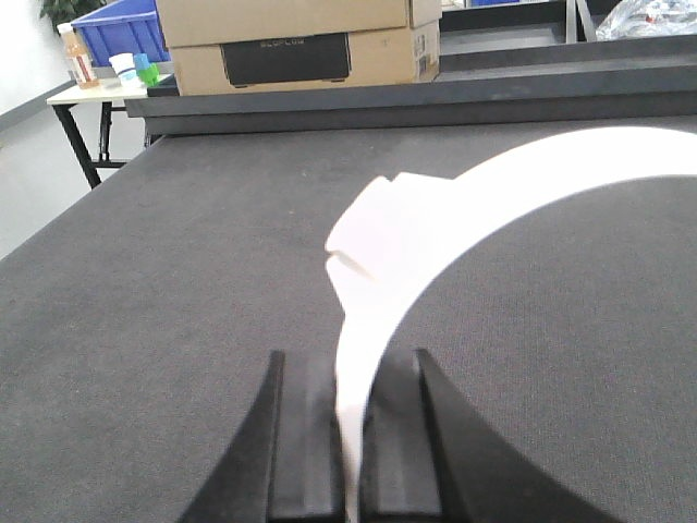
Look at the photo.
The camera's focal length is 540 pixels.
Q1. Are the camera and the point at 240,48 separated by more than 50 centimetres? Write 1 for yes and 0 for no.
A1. 1

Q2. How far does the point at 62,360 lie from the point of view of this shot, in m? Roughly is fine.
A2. Its depth is about 0.57 metres.

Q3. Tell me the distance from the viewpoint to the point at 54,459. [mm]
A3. The camera is 460 millimetres from the point at 54,459.

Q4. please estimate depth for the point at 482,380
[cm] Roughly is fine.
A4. 45 centimetres or so.

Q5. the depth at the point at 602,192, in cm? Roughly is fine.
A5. Estimated at 65 centimetres.

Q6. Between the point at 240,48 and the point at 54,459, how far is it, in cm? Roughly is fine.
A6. roughly 72 centimetres

